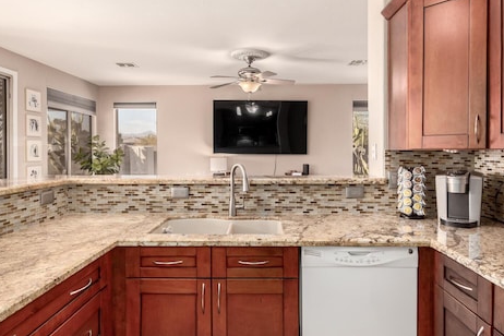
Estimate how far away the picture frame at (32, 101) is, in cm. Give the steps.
Endpoints: (33, 89), (33, 111)
Real size ≈ 27.2 cm
Size in pixels = 111 − 89 = 22 px
Focal length ≈ 350 px
Depth = focal length × real size ÷ size in pixels = 350 × 27.2 ÷ 22 = 432.7 cm
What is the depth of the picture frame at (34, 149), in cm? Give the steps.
Endpoints: (34, 140), (34, 161)
Real size ≈ 25.8 cm
Size in pixels = 161 − 140 = 21 px
Depth = focal length × real size ÷ size in pixels = 350 × 25.8 ÷ 21 = 430.0 cm
